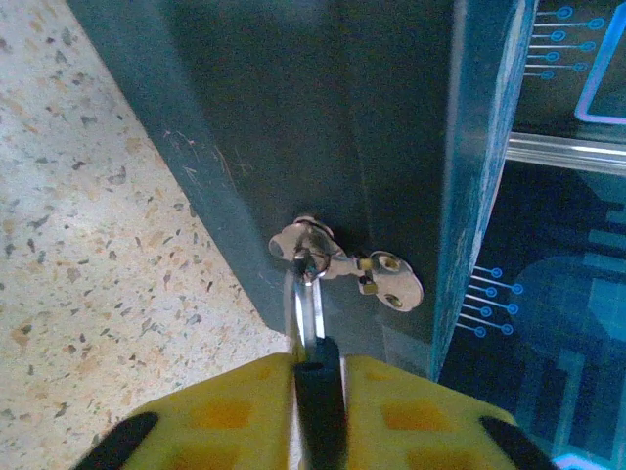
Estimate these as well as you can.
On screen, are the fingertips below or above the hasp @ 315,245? below
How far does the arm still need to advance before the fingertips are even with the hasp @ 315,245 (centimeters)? ~1.3 cm
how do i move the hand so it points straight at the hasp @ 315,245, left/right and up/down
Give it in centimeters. left 0.1 cm; up 2.9 cm
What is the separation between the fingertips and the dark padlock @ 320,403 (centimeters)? ~1.1 cm
